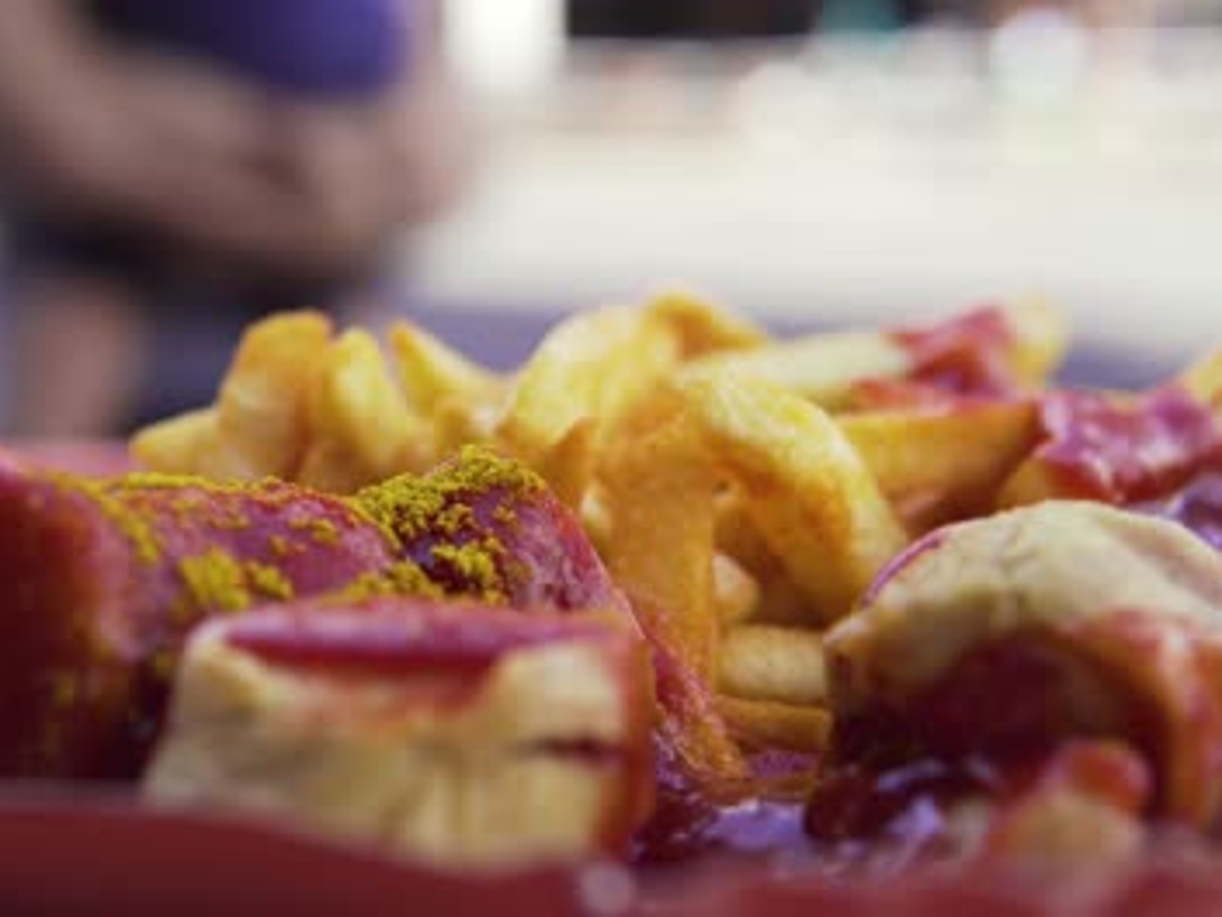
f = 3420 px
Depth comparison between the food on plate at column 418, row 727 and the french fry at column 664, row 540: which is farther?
The french fry
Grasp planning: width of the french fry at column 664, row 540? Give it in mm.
About 9 millimetres
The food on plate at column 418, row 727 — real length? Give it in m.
About 0.031 metres
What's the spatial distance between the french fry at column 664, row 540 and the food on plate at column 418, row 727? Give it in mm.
About 70 millimetres
